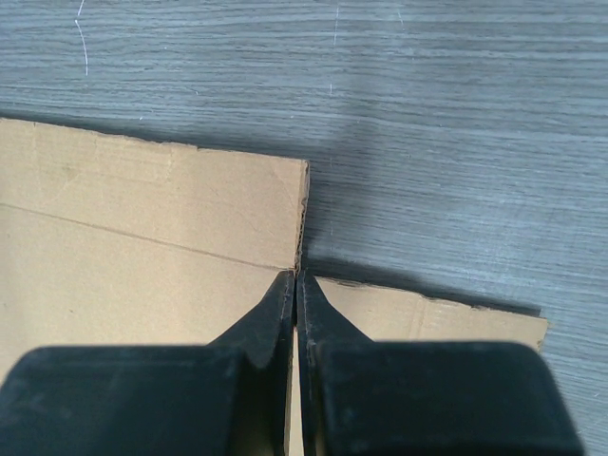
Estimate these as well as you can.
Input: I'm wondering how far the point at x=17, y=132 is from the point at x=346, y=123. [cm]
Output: 20.7 cm
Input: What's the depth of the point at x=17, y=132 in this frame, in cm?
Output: 23.3 cm
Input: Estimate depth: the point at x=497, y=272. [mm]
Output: 185 mm
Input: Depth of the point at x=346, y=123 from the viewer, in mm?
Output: 185 mm
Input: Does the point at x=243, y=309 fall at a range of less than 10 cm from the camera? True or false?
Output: false
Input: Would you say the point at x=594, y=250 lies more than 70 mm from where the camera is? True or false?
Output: true
